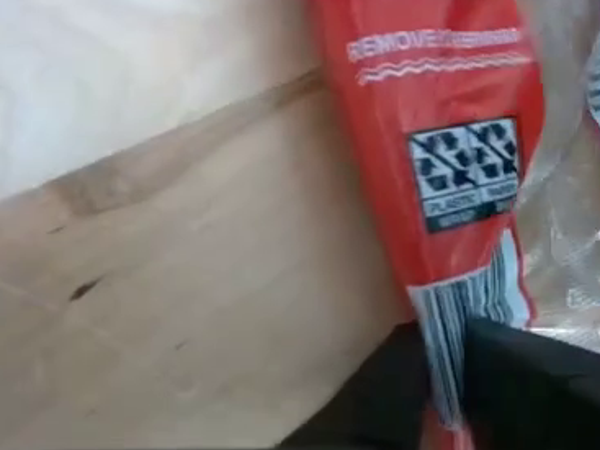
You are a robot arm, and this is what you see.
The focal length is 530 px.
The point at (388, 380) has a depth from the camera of 7.3 cm.
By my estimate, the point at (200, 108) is 10.2 cm from the camera.
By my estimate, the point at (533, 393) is 6.2 cm from the camera.
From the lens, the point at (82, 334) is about 9.1 cm away.
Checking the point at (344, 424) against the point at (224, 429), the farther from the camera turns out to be the point at (224, 429).
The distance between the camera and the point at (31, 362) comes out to 8.8 cm.
